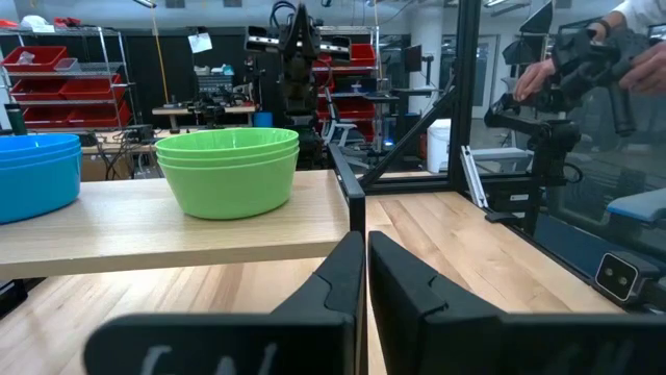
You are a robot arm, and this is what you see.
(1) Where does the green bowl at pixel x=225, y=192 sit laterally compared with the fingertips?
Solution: left: 92 millimeters
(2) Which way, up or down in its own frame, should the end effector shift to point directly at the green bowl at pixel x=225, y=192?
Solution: down
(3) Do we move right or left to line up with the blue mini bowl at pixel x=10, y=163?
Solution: left
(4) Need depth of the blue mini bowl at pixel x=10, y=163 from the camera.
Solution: around 257 millimeters
